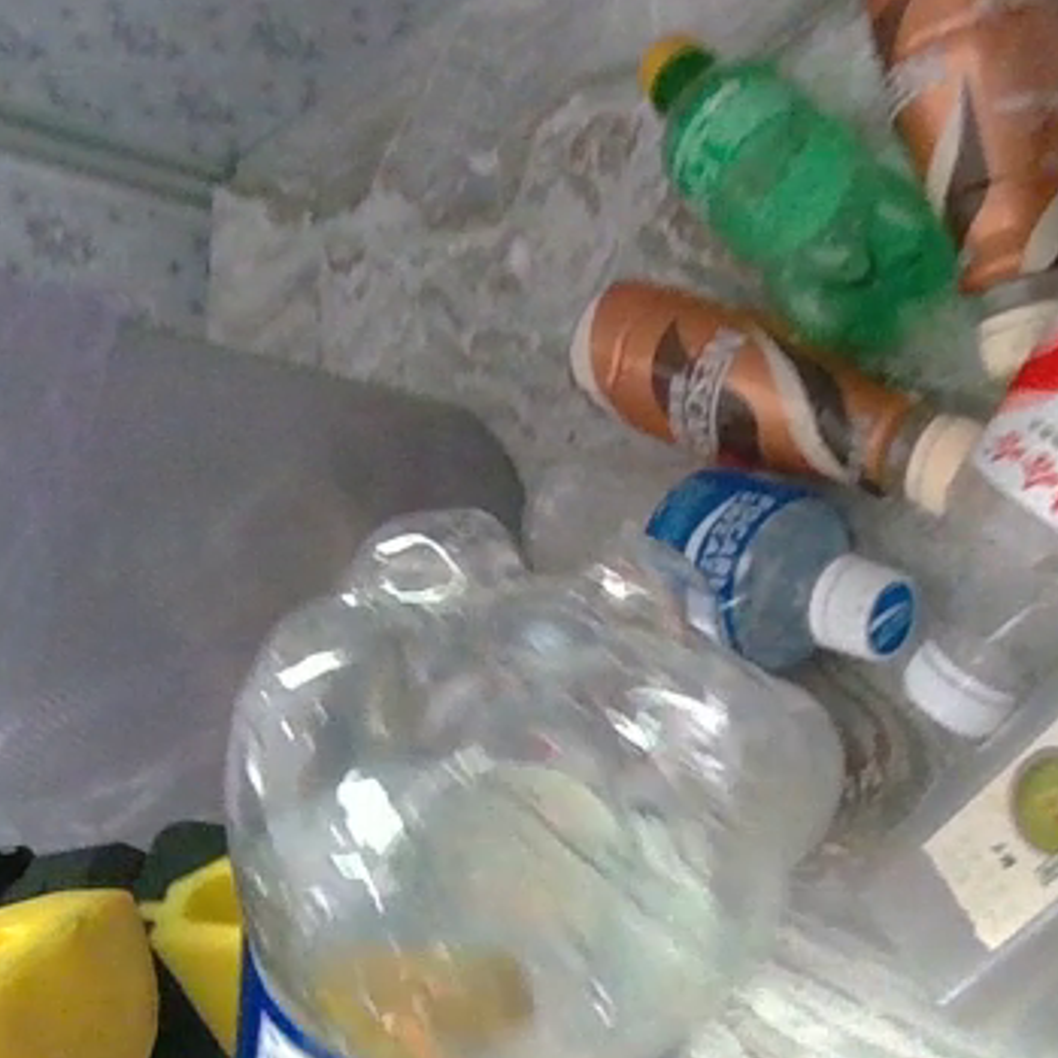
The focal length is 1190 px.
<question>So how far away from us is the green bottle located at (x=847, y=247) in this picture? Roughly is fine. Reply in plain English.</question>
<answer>The green bottle located at (x=847, y=247) sits 38 centimetres from the camera.</answer>
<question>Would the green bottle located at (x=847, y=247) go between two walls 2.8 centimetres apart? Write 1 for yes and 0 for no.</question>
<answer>0</answer>
